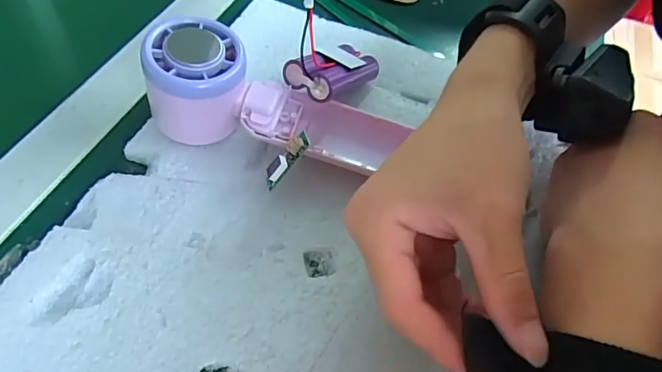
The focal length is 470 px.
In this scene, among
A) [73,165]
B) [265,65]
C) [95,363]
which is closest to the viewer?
[95,363]

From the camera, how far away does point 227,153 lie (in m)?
0.293

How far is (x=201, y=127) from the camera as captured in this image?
0.297 m

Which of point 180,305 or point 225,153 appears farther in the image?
point 225,153

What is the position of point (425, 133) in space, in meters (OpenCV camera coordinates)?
(0.042, -0.023, 0.211)

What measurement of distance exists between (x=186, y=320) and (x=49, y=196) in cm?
11.9

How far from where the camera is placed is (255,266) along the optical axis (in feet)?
0.831

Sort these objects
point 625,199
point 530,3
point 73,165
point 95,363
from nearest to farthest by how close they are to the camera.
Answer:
point 625,199 → point 95,363 → point 530,3 → point 73,165

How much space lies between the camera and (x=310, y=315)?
0.789 feet

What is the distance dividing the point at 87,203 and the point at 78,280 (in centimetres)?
4.5

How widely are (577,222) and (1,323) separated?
0.862ft

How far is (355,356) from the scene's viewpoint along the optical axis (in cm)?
23.0

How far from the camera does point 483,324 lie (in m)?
0.174

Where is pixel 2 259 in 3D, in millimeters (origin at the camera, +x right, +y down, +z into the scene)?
(-174, 39, 251)

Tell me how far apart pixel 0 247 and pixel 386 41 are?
284 millimetres

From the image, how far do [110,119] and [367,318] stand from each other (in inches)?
8.25

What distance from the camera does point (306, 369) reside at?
22.5 centimetres

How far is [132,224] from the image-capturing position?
25.7 centimetres

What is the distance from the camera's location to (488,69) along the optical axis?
0.721ft

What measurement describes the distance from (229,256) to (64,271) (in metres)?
0.082

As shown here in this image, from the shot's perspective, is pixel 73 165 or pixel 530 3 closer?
pixel 530 3

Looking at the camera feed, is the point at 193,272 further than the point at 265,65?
No

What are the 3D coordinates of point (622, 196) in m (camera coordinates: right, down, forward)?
(0.122, 0.004, 0.199)
